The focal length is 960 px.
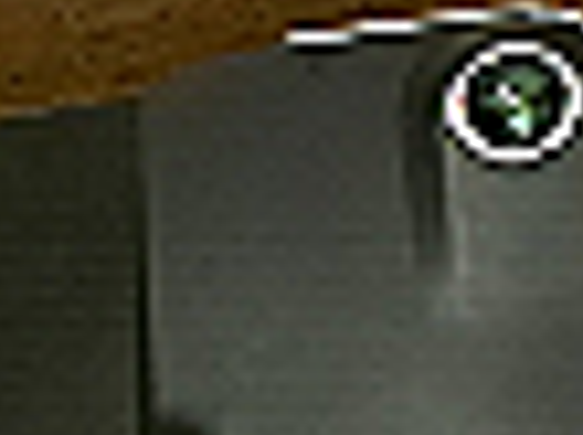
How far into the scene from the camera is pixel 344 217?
0.446 meters

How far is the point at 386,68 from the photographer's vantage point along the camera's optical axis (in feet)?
1.524

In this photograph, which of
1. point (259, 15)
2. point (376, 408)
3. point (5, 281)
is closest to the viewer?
point (376, 408)

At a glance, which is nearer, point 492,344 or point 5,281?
point 492,344

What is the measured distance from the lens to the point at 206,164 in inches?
18.24

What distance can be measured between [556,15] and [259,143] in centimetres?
14.3

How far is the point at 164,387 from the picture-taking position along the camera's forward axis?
0.426m

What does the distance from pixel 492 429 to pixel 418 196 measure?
10.6 centimetres

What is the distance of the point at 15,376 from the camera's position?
47.4cm

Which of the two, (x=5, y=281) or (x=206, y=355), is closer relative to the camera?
(x=206, y=355)

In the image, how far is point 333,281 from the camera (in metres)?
0.437

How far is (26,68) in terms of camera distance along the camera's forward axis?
762 millimetres

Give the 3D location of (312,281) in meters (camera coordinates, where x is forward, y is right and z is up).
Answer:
(0.438, 0.009, -0.029)

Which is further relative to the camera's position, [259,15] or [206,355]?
[259,15]

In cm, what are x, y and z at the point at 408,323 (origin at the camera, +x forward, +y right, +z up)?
(42.8, 4.9, -4.7)

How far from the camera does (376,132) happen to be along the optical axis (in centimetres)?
45.6

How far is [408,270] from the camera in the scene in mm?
435

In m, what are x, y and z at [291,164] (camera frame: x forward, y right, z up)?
(0.457, -0.001, 0.025)

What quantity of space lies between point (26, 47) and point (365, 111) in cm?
40.3

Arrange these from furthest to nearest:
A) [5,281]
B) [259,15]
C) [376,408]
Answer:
[259,15]
[5,281]
[376,408]

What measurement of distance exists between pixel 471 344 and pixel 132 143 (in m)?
0.212

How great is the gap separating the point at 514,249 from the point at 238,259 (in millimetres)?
119

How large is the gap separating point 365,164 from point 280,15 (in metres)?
0.316
